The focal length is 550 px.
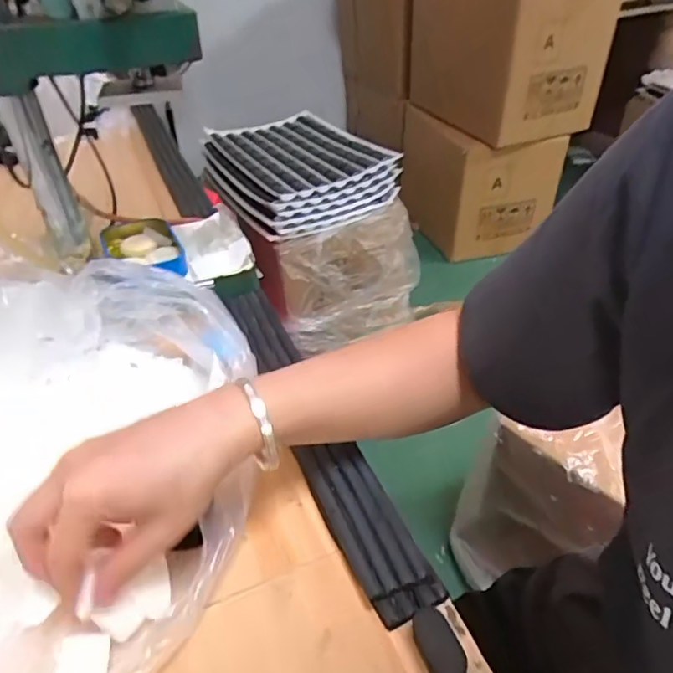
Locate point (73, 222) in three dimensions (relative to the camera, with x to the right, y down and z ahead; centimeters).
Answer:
(-24.2, -10.5, 50.4)

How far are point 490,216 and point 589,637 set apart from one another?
6.094ft

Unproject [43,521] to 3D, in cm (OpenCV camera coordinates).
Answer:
(-14.8, 9.3, 27.7)

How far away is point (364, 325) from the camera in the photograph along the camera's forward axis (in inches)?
58.61

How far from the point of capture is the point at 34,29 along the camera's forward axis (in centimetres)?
38.5

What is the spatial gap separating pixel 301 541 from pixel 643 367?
22.8 cm

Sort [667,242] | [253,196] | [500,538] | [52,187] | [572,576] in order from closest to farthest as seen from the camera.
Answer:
[667,242], [572,576], [52,187], [500,538], [253,196]

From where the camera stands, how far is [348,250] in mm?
1341

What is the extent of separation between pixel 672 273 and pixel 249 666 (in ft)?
0.919

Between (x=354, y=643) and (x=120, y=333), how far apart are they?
307 mm

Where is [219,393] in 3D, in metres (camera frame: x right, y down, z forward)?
(-0.066, 0.033, 0.312)

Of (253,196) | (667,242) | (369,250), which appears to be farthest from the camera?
(369,250)

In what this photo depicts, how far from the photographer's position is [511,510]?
819 millimetres

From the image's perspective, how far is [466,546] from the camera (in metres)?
1.030

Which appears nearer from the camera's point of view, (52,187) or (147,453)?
(147,453)

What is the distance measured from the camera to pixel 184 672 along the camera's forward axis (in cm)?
29.3

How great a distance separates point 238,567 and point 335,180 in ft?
3.520

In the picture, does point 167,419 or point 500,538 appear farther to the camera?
point 500,538

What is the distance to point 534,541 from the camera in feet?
2.826

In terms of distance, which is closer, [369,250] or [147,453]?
[147,453]

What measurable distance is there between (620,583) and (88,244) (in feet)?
1.676

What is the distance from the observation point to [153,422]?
294 millimetres

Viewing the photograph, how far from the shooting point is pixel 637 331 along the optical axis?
0.232 metres
